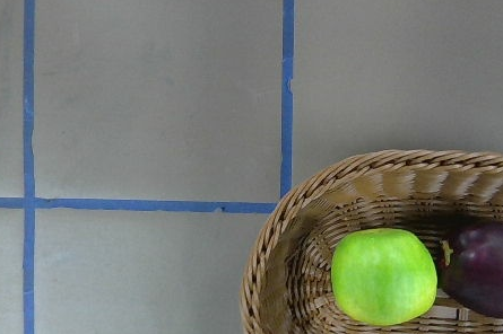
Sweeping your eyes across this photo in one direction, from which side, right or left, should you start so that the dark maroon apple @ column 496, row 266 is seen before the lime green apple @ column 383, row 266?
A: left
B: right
B: right
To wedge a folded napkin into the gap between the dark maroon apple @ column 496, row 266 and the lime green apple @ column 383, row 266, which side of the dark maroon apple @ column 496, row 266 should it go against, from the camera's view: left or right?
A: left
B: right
A: left
